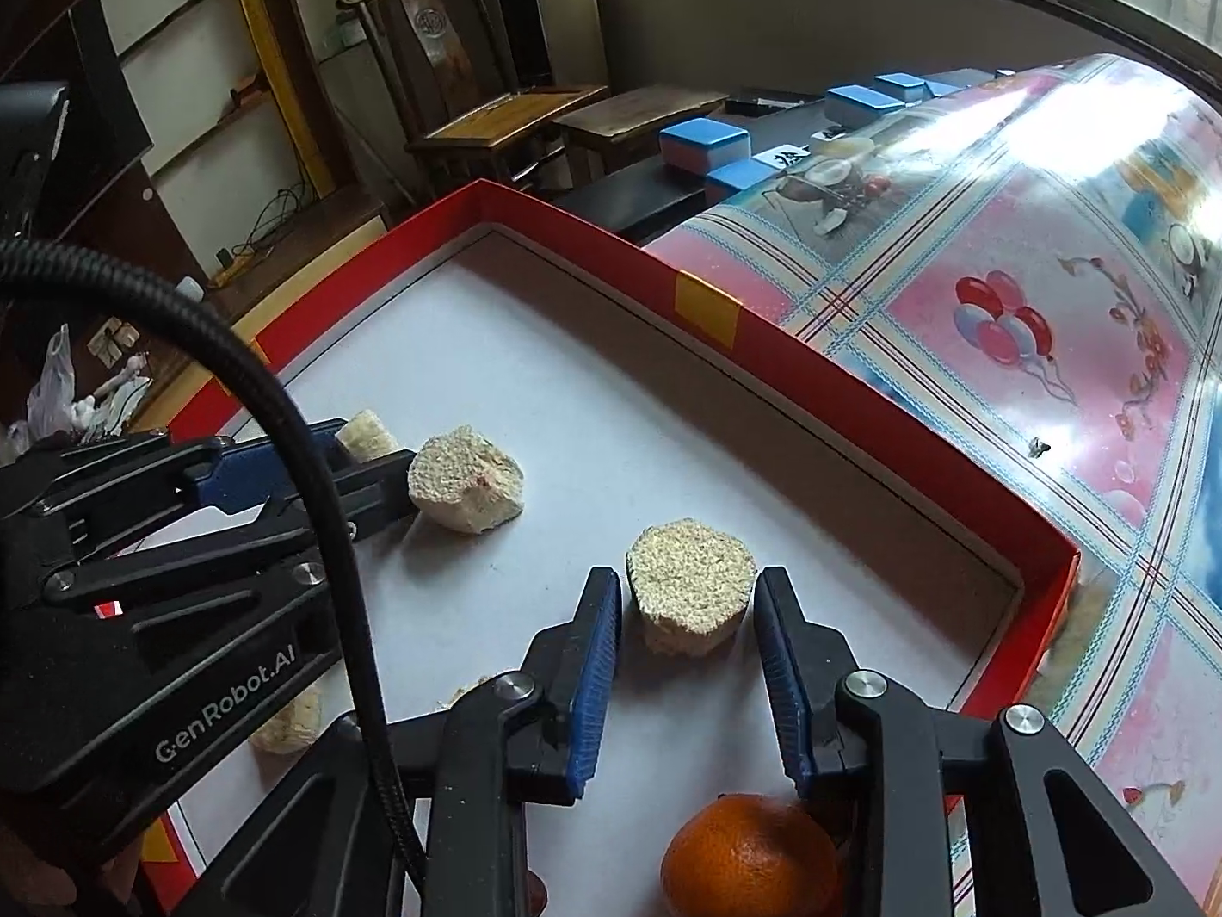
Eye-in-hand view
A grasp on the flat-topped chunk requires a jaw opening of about 2.9 centimetres.
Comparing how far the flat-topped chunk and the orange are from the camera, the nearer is the orange.
